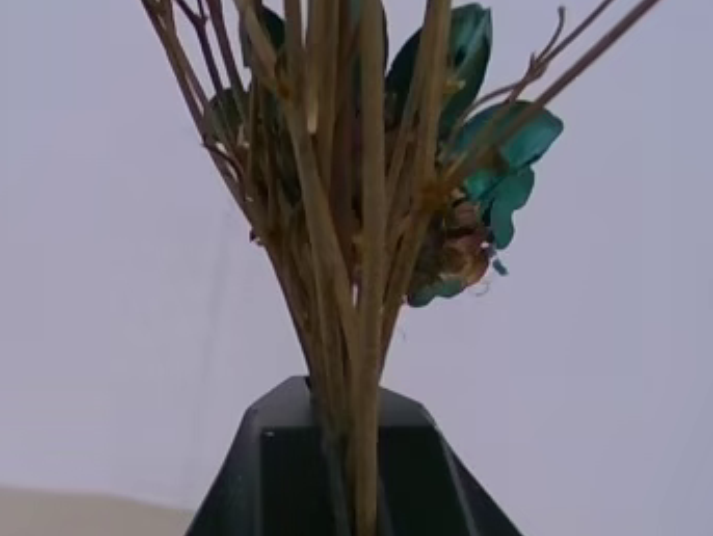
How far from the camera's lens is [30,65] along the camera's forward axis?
45.6 centimetres

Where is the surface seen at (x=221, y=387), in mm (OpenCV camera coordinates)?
(-89, 79, 529)

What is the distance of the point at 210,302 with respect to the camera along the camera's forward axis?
51.2 cm

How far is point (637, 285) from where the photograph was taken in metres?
0.56

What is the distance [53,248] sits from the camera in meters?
0.48

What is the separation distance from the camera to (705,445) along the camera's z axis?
0.60 metres

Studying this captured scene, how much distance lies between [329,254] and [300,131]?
12mm

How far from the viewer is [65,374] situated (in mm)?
507

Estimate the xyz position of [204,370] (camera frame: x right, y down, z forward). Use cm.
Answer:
(-9.9, 6.7, 52.4)

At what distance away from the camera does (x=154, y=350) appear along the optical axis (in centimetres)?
51.4

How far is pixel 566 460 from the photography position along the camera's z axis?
58.8cm

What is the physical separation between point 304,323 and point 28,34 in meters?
0.43

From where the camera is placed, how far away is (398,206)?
0.260 ft

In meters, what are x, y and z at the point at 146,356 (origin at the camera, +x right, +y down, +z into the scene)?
(-0.135, 0.057, 0.514)

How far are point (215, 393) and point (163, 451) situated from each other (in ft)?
0.18

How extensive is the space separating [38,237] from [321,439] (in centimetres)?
45.2
